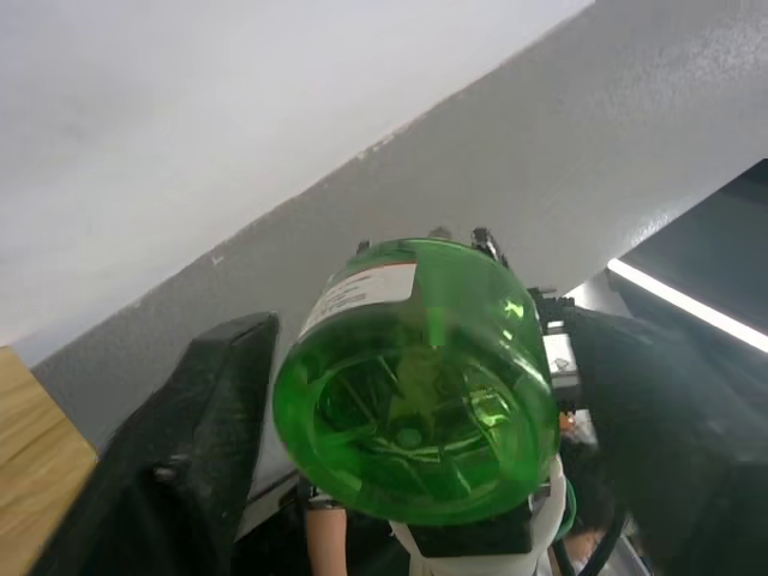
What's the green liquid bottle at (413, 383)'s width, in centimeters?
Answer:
4.9 centimetres.
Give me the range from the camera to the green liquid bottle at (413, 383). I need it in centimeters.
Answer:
8.0 centimetres.
